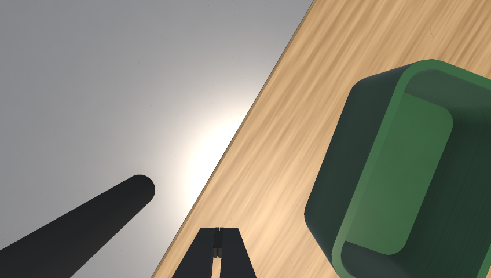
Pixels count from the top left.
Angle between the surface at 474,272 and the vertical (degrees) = 0
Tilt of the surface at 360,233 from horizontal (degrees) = 0
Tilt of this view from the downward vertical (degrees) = 4
